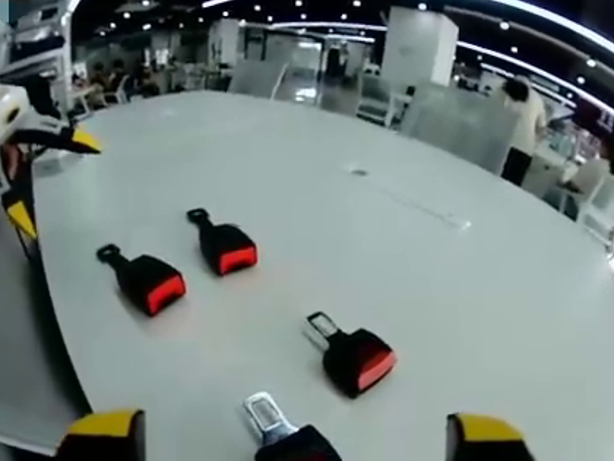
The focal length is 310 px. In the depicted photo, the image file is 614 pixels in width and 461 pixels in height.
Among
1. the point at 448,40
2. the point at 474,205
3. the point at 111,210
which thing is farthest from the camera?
the point at 448,40

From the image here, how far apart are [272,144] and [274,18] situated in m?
7.01

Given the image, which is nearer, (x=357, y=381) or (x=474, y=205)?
(x=357, y=381)

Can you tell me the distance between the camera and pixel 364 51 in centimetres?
472.1

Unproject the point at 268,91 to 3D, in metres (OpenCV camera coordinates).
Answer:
(-0.206, -0.811, 1.660)

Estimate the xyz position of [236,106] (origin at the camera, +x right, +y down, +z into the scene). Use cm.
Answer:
(-30.2, -56.6, 129.0)

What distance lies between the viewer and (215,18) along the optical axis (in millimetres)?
4958

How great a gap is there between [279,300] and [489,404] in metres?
0.24

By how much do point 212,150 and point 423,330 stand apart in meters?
0.61

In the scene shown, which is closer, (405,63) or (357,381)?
(357,381)

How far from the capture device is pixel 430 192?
0.65 m

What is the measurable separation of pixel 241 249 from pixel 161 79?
5.41m

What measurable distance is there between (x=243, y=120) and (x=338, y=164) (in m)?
0.48

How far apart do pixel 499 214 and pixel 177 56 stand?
256.27 inches

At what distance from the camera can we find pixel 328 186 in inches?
22.99

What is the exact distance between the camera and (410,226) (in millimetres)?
496

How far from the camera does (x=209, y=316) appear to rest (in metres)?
0.28

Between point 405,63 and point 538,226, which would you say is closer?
point 538,226

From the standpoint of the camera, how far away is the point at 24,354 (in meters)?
0.19

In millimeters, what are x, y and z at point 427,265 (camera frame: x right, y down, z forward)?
(168, 44, 406)

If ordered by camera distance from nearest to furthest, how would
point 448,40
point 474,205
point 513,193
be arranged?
point 474,205 → point 513,193 → point 448,40

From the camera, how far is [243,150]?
72.7cm

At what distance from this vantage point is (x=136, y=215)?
1.395 ft
